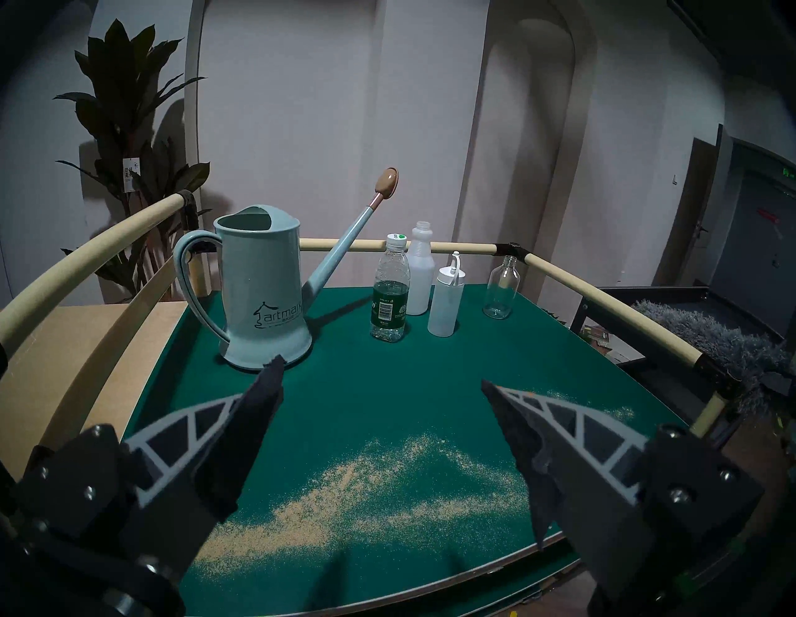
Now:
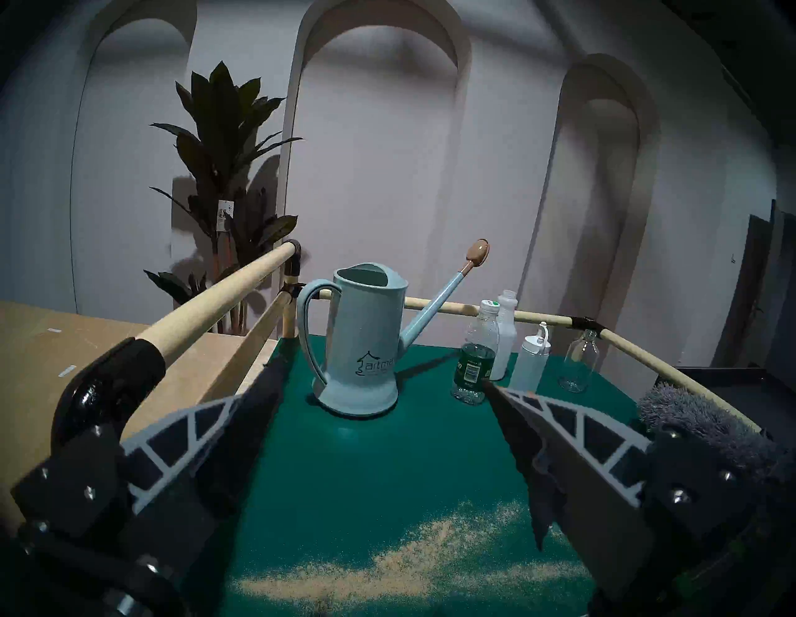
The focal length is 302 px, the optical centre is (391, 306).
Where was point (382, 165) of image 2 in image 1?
[300, 97]
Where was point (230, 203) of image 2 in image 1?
[136, 160]
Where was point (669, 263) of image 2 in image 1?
[606, 185]
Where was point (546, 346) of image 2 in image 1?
[460, 276]
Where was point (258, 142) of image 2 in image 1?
[159, 89]
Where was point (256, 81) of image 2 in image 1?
[151, 29]
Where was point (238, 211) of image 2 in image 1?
[146, 167]
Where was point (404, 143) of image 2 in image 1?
[321, 71]
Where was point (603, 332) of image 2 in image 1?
[529, 258]
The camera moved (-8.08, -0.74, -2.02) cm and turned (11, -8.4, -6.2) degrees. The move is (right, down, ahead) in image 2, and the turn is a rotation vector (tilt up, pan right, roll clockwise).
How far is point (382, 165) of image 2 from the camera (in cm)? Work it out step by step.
Match in image 1: (300, 97)
Lens distortion: too large to triangulate
Depth by eye ~ 152.9 cm
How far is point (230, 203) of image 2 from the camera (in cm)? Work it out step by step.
Match in image 1: (136, 160)
Lens distortion: too large to triangulate
Depth by eye ~ 118.6 cm
